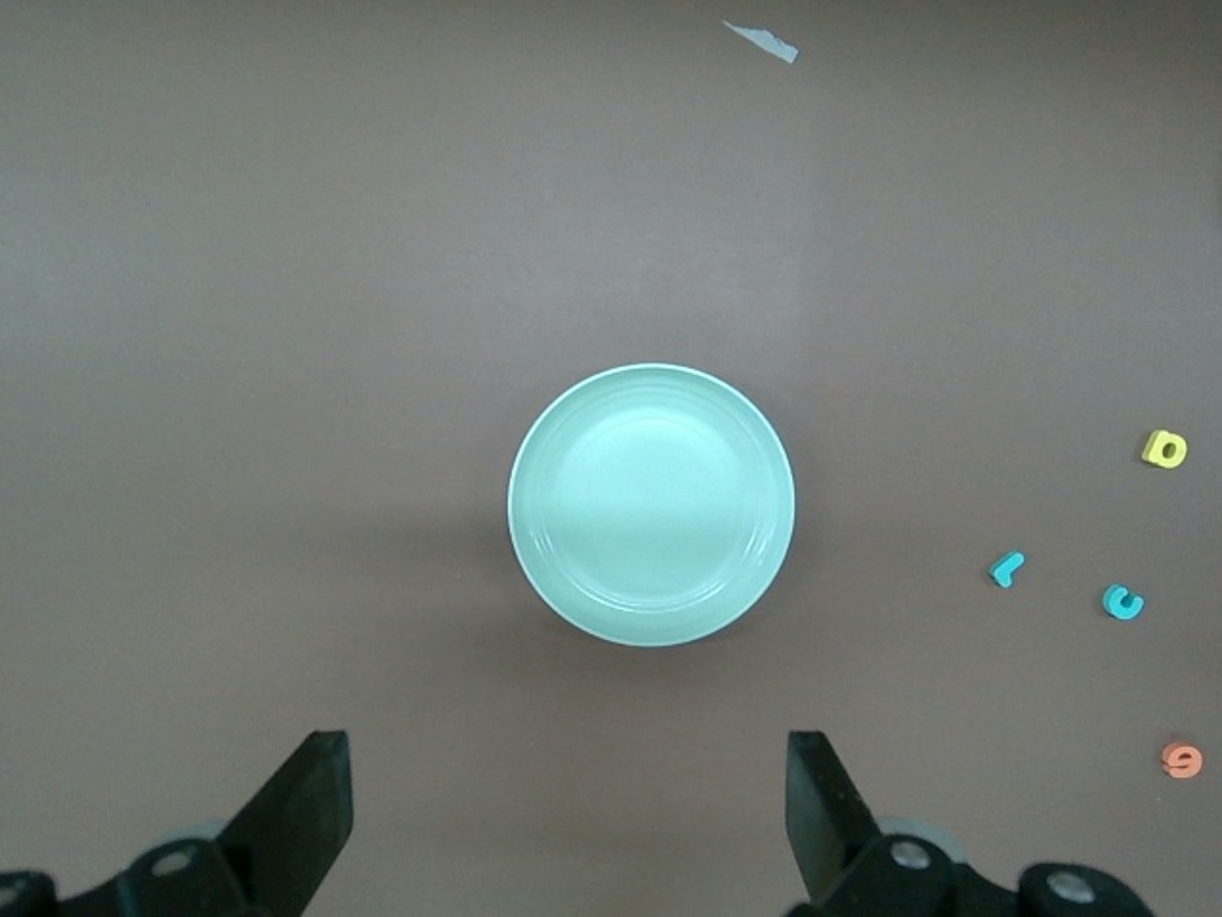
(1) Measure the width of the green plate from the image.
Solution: 19.7 centimeters
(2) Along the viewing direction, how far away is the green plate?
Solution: 52.8 centimeters
